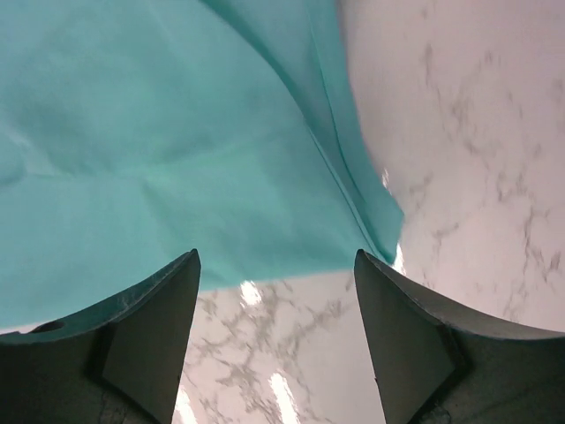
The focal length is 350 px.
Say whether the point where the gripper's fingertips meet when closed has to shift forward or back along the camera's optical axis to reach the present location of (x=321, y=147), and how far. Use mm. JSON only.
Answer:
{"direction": "forward", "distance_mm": 59}

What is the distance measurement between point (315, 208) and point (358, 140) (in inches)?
1.94

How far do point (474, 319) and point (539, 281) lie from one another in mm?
177

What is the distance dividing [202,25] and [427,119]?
143 millimetres

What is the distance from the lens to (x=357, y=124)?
0.665ft

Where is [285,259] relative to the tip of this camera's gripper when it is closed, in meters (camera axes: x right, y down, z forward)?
(0.005, 0.010, 0.084)

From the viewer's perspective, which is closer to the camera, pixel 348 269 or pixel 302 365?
pixel 348 269

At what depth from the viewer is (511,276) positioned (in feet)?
0.698

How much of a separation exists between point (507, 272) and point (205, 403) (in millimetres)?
242

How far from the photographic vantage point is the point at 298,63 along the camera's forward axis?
19.9 cm

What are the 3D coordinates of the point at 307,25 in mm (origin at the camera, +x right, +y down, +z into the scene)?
(15, -106, 194)

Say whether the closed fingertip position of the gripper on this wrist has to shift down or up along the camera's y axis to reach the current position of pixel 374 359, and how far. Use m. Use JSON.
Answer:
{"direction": "down", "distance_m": 0.032}

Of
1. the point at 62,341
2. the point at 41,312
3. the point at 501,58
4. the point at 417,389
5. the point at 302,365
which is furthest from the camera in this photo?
the point at 41,312

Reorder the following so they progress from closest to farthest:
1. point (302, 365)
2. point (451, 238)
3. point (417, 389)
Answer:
point (417, 389) → point (451, 238) → point (302, 365)

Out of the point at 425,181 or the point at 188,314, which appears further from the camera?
the point at 425,181

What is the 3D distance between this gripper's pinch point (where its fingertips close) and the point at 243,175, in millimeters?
88

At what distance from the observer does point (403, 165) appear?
0.205 m

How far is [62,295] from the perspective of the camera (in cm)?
27.0

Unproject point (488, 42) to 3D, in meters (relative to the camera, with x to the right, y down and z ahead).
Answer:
(0.111, -0.091, 0.183)

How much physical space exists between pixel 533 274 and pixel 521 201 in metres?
0.048

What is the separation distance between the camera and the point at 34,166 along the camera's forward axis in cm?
24.4

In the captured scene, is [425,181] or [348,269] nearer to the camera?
[425,181]

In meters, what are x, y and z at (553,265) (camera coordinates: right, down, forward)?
(0.165, 0.032, 0.207)

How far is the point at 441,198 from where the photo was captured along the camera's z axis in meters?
0.207

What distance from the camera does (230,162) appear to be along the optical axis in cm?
22.1

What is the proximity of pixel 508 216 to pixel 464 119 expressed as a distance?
0.064 metres

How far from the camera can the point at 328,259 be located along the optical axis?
0.228m
